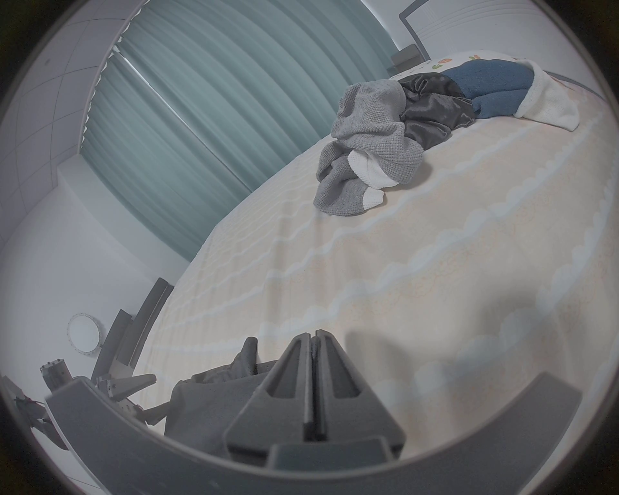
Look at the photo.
distance the point at (x=180, y=259) and the point at (x=173, y=149)
Use cm. Write numbers in words. one hundred fifty-seven centimetres
Is the point at (x=319, y=168) less than 10 centimetres out from the lens? nope
The point at (x=319, y=168) from the point at (x=319, y=292), distance, in cm? Write numbers in words. twenty-four centimetres
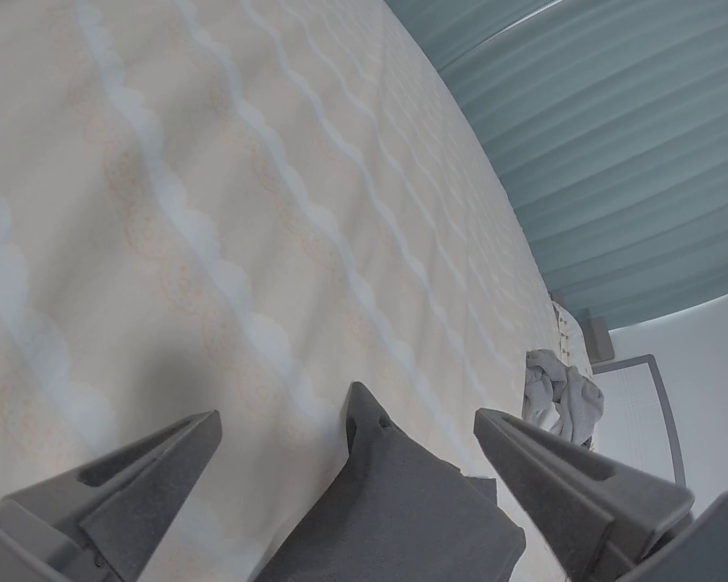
distance the point at (x=357, y=241) and the point at (x=443, y=66)
Use cm. Write numbers in words. one hundred forty-five centimetres
Is the point at (x=465, y=453) less than 30 centimetres out from the lens? yep
The point at (x=126, y=334) from the point at (x=465, y=453), distance, in cm? Write numbers in words. twenty-seven centimetres
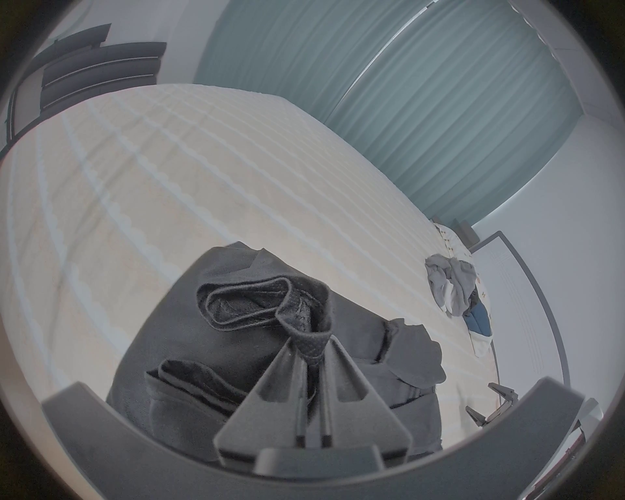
distance the point at (x=291, y=232) and the point at (x=376, y=256)
Use cm. Write numbers in words. twenty centimetres
Is the point at (x=291, y=232) less than 13 centimetres out from the lens? nope
The point at (x=346, y=104) from the point at (x=399, y=376), distance, in cm? Write numbers in words. one hundred sixty-three centimetres
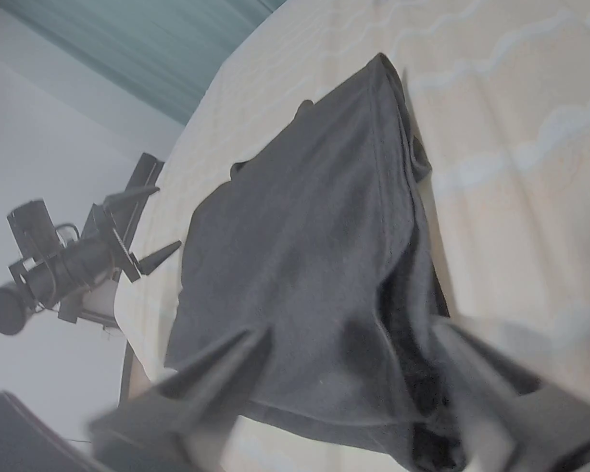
distance the point at (x=517, y=47) and the point at (x=165, y=253)
Use cm. Write numbers in words. forty-five centimetres
Is the point at (x=464, y=308) less than 20 centimetres out from the lens? yep
The point at (x=430, y=195) from the point at (x=524, y=110), distance, in cm? Write numbers in words. seven centimetres
